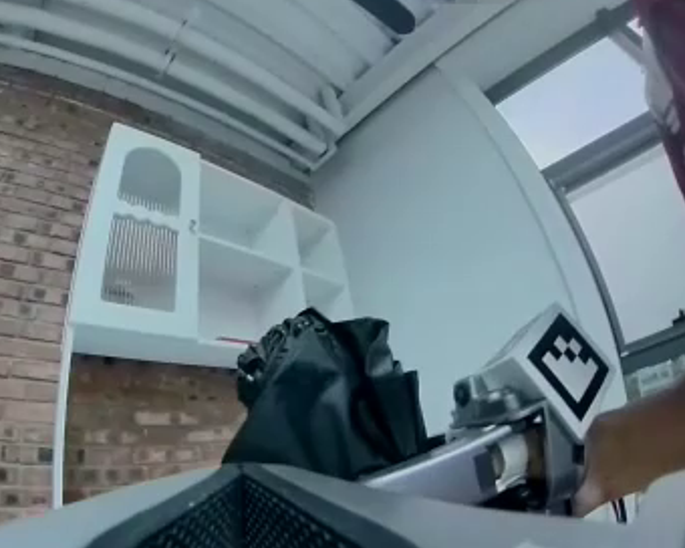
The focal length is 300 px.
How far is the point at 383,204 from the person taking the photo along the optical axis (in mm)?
1782

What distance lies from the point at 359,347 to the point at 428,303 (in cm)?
133.4

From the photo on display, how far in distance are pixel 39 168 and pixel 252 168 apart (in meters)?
1.18

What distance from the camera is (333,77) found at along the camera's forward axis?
6.297 ft

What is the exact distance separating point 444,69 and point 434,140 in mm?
496

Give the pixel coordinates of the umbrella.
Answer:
(335, 391)

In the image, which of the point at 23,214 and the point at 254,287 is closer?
the point at 23,214

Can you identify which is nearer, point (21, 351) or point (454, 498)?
point (454, 498)

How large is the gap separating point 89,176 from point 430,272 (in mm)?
1541

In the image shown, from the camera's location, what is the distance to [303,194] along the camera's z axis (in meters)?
2.08

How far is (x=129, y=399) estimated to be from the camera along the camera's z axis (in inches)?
27.59

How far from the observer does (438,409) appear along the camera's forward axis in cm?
128.2

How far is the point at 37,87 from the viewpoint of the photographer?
827 millimetres

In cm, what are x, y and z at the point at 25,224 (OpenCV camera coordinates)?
(-98.7, -21.3, 62.9)

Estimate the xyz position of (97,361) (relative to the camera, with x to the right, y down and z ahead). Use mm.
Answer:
(-708, 251, 667)

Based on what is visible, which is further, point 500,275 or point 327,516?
point 500,275

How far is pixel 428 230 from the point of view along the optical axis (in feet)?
5.18

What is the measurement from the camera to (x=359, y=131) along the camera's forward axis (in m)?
2.04
